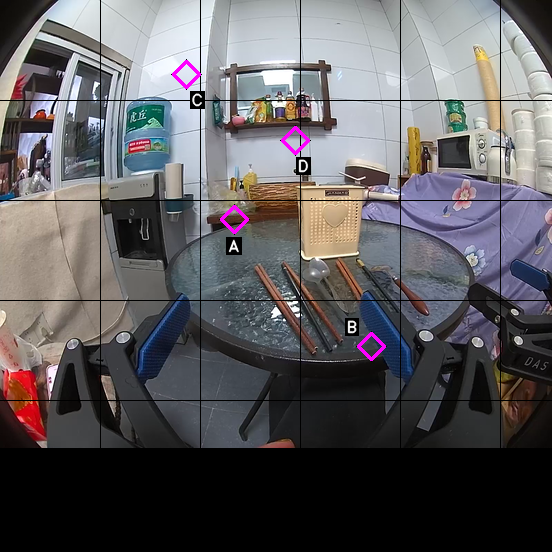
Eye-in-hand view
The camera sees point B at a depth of 8in.
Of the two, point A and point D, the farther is point D.
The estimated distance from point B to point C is 56in.
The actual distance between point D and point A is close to 29in.
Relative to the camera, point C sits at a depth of 36in.
